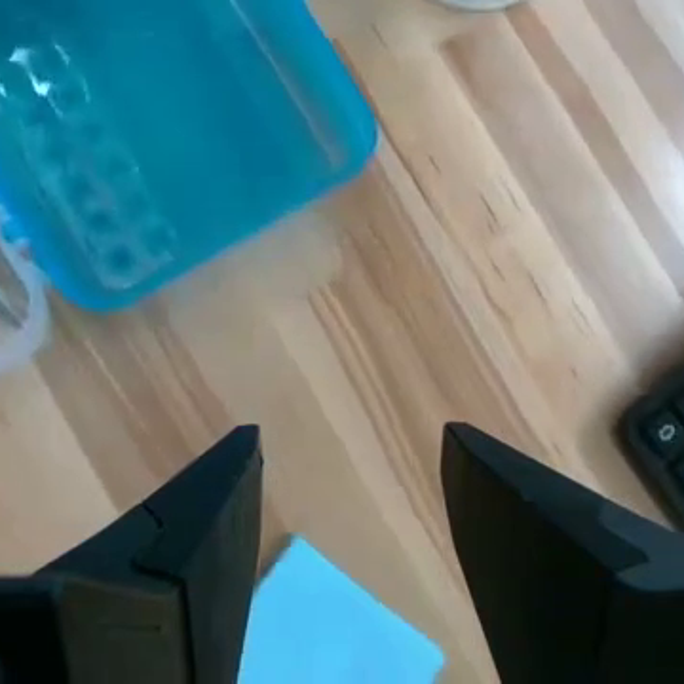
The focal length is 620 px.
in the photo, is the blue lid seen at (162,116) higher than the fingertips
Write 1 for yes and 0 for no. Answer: 1
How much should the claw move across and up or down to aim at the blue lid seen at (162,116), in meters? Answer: 0.070 to the left / 0.054 up
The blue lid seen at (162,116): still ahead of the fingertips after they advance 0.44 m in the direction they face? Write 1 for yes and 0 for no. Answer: 0
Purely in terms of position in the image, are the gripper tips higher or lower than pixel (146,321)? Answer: lower
